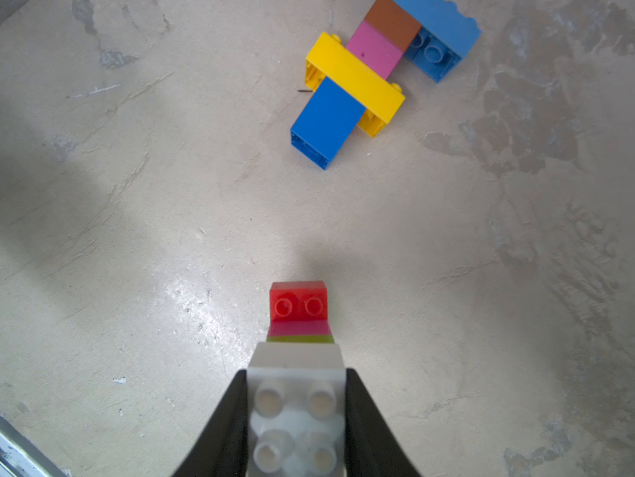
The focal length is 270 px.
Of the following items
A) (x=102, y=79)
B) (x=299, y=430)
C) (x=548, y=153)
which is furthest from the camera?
(x=548, y=153)

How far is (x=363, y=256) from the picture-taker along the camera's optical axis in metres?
0.207

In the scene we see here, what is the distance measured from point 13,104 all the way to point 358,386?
28.5 cm

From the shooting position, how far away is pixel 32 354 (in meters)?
0.187

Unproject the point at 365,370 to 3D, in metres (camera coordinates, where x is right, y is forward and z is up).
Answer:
(0.036, 0.212, -0.095)

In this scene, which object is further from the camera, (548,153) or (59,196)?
(548,153)

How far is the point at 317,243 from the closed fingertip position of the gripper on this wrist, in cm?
11.8

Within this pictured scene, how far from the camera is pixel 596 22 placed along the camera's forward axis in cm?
21.4

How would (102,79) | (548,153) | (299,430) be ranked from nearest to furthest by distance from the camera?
(299,430) → (102,79) → (548,153)

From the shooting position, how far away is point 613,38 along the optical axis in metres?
0.216

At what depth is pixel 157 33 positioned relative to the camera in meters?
0.184

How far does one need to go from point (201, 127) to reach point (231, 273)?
0.103 metres

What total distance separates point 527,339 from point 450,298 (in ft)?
0.224

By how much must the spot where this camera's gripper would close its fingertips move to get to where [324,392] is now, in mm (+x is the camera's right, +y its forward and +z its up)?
(9, -18, 9)

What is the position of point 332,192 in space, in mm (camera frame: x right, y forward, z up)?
(10, 202, 32)

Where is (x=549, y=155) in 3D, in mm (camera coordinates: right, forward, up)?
(173, 216, 58)

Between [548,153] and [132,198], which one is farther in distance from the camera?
[548,153]

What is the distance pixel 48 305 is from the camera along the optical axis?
186 millimetres

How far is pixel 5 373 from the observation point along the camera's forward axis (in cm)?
18.6

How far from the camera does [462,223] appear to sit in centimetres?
21.2

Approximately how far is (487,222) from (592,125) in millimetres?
103

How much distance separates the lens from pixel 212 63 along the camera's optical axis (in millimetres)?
189

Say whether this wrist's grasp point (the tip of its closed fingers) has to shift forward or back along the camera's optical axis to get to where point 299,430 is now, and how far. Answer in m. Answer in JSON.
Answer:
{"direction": "back", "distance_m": 0.019}

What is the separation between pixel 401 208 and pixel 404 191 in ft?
0.039

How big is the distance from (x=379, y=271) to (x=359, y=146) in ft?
0.289

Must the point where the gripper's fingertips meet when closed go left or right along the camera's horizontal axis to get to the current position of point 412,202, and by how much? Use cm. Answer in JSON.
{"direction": "right", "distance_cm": 7.7}

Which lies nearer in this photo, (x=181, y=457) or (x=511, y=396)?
(x=181, y=457)
